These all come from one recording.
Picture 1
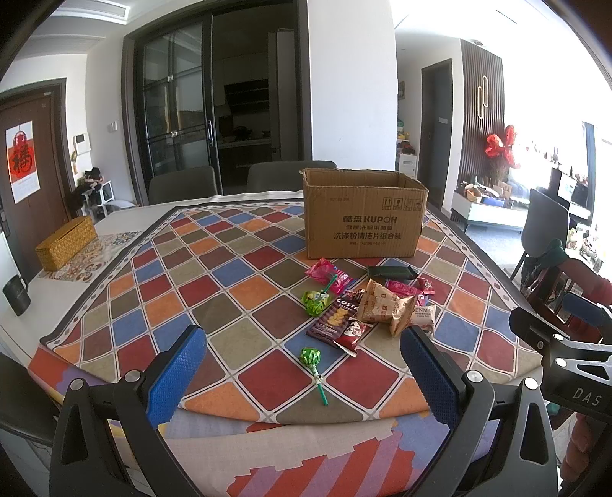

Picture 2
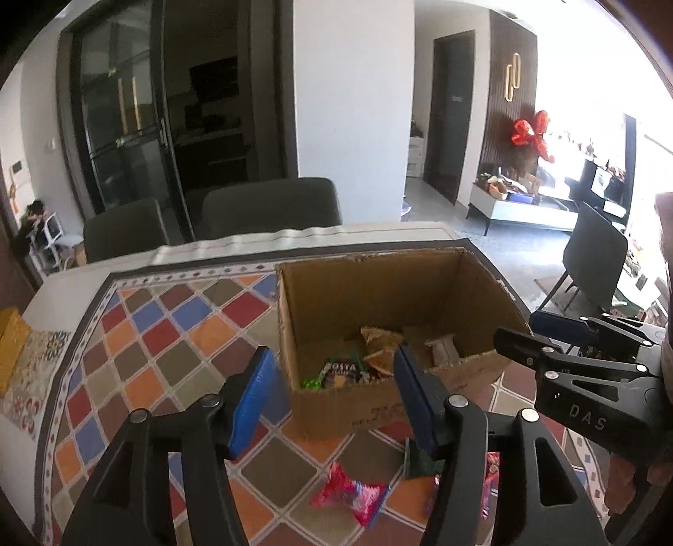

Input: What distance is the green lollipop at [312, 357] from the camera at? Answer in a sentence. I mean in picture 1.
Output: It's about 25.4 centimetres away.
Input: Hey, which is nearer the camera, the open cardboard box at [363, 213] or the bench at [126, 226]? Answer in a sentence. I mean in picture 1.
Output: The open cardboard box is nearer.
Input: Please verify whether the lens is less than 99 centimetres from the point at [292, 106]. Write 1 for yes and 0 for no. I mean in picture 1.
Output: 0
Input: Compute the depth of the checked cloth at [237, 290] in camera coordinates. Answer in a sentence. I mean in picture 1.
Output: It's about 39.2 centimetres away.
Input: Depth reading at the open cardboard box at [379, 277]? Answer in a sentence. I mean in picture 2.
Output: The open cardboard box at [379, 277] sits about 29.8 centimetres away.
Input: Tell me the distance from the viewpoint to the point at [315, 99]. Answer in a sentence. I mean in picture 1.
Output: I'd estimate 127.1 centimetres.
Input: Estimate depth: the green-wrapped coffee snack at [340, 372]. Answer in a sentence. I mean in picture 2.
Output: The depth is 30.9 centimetres.
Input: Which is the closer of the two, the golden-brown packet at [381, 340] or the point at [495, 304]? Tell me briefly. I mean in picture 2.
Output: The point at [495, 304], by the look of it.
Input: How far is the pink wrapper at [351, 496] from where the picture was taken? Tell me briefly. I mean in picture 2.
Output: Maybe 19.1 centimetres.
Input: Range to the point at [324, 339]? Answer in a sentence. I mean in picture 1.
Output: The point at [324, 339] sits about 29.3 centimetres away.
